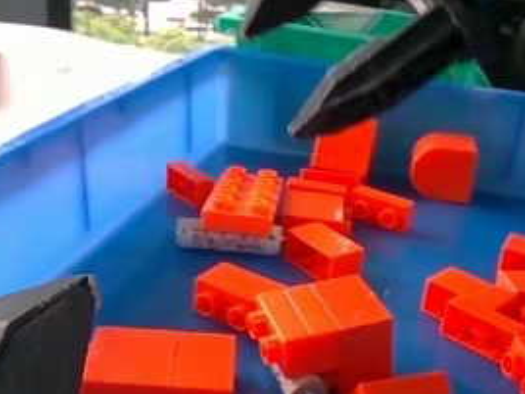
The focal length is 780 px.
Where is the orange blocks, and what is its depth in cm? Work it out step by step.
Pixel: (326, 328)
Edges: (262, 350), (392, 324)
Apparent size = √((392 − 262)² + (350 − 324)²) = 133 px
Physical size ≈ 4.2 cm
Distance from the camera = focal length × physical size / apparent size = 780 × 4.2 / 133 = 24.6 cm
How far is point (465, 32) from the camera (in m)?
0.294
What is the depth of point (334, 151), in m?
0.421
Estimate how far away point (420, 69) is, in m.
0.310
